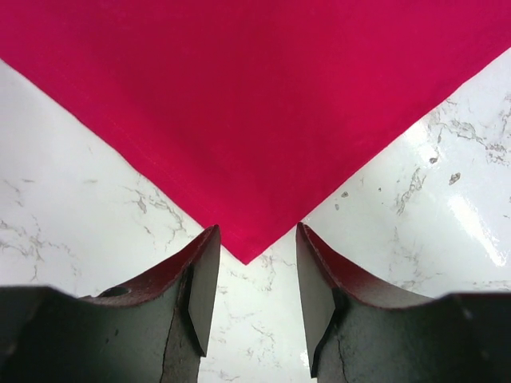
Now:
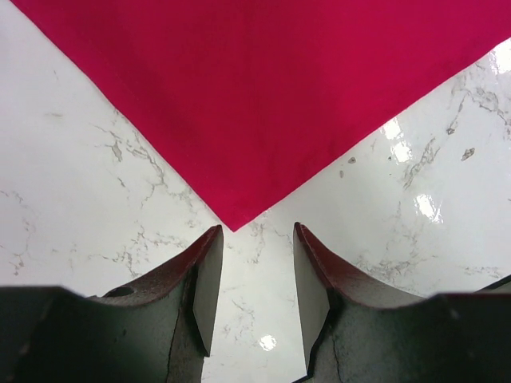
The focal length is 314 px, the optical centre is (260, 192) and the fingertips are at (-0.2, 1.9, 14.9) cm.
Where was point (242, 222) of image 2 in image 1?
[253, 255]
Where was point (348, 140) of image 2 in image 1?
[339, 178]
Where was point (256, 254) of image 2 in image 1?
[269, 283]
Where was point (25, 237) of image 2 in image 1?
[74, 280]
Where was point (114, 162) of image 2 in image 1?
[140, 214]
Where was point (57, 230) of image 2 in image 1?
[98, 273]
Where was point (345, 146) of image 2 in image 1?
[336, 183]
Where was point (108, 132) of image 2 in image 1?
[133, 191]
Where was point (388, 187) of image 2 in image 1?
[382, 214]
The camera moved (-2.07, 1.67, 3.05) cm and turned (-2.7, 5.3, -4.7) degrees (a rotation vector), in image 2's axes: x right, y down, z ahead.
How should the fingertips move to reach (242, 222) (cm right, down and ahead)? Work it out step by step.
Match in image 1: (253, 255)
Lens distortion: small
With the camera's turn undone = (253, 255) rotated by (2.7, -5.3, 4.7) degrees = (219, 238)
Parallax in x = 219 - 242 = -23 px
Pixels from centre = 219 - 260 = -41 px
Depth = (focal length * move right - pixels from centre * move ahead) / parallax = (314 * (-2.07) - (-41) * 3.05) / (-23) = (-649.98 - (-125.05)) / (-23) = -524.93 / (-23) = 22.8 cm
Right of the camera = (x - centre x) * depth / focal length = (242 - 260) * 22.8 / 314 = -1.3 cm
Down from the camera = (y - centre y) * depth / focal length = (222 - 192) * 22.8 / 314 = 2.2 cm
From the fingertips = (right, down, depth) - fingertips = (-1.3, 2.2, 22.8) - (-0.2, 1.9, 14.9) = (-1.1, 0.3, 7.9) cm
Between the fingers? no
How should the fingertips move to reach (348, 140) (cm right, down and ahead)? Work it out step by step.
Match in image 1: (339, 178)
Lens distortion: small
With the camera's turn undone = (339, 178) rotated by (2.7, -5.3, 4.7) degrees = (310, 169)
Parallax in x = 310 - 348 = -38 px
Pixels from centre = 310 - 260 = 50 px
Depth = (focal length * move right - pixels from centre * move ahead) / parallax = (314 * (-2.07) - 50 * 3.05) / (-38) = (-649.98 - 152.5) / (-38) = -802.48 / (-38) = 21.1 cm
Right of the camera = (x - centre x) * depth / focal length = (348 - 260) * 21.1 / 314 = 5.9 cm
Down from the camera = (y - centre y) * depth / focal length = (140 - 192) * 21.1 / 314 = -3.5 cm
From the fingertips = (right, down, depth) - fingertips = (5.9, -3.5, 21.1) - (-0.2, 1.9, 14.9) = (6.1, -5.4, 6.2) cm
Between the fingers? no
